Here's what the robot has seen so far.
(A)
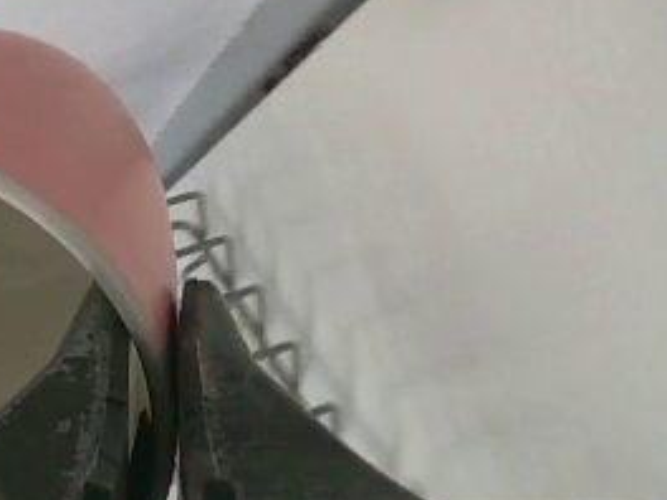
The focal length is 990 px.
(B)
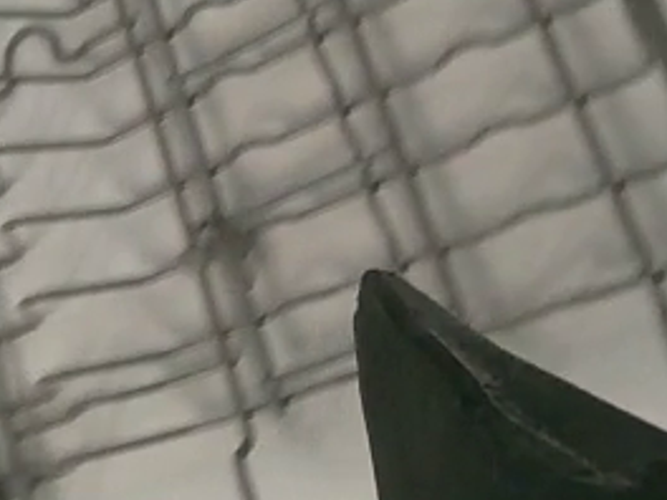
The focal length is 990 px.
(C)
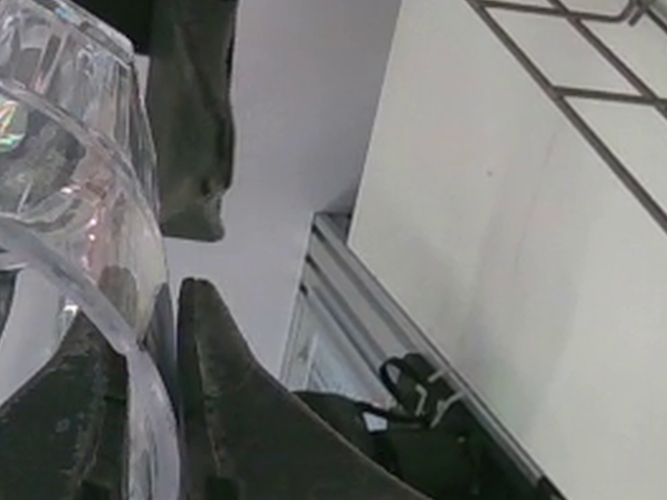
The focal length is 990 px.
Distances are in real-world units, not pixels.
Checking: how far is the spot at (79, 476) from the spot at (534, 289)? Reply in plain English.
Estimated: 56.1 cm.
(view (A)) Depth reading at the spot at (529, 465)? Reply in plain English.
The camera is 25.9 cm from the spot at (529, 465).
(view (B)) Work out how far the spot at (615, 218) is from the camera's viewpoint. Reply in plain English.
Estimated at 32.0 cm.
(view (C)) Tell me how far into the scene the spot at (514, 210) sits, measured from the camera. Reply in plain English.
Approximately 64.0 cm.
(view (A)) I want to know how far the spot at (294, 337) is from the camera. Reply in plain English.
37.4 cm from the camera.
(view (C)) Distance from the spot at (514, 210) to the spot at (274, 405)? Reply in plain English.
~55.8 cm
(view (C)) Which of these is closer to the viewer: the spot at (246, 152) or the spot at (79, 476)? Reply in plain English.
The spot at (79, 476) is closer.
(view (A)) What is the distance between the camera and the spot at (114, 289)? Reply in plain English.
11.4 cm from the camera.
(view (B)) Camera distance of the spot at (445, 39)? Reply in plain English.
Estimated at 34.0 cm.
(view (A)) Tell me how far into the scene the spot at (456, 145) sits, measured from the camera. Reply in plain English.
24.2 cm.
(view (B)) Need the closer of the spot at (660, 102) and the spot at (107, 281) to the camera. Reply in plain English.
Pretty sure it's the spot at (660, 102).
